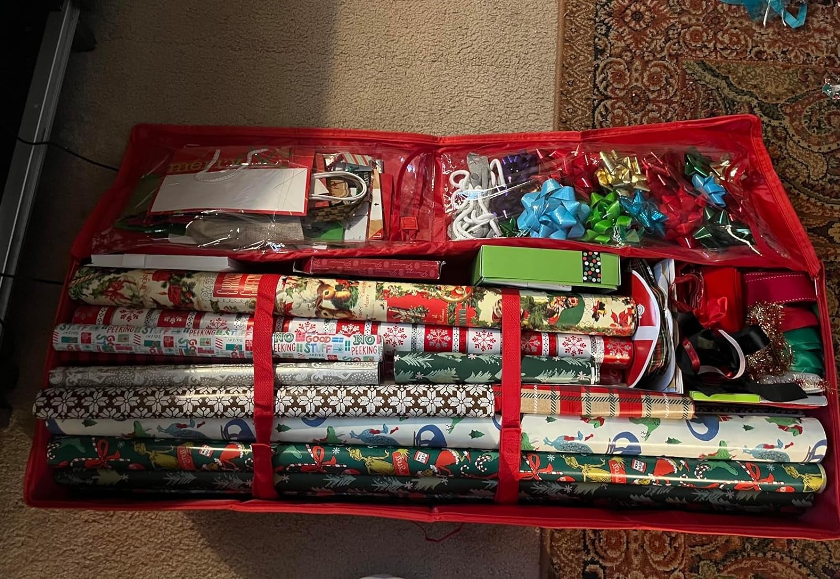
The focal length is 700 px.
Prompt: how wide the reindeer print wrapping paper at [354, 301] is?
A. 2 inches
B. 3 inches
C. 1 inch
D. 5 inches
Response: A. 2 inches

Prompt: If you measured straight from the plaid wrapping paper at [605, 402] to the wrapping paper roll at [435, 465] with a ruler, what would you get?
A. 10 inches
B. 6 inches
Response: A. 10 inches

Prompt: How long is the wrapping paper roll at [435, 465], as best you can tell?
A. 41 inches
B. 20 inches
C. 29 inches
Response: A. 41 inches

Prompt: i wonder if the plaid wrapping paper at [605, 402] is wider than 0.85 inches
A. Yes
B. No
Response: A. Yes

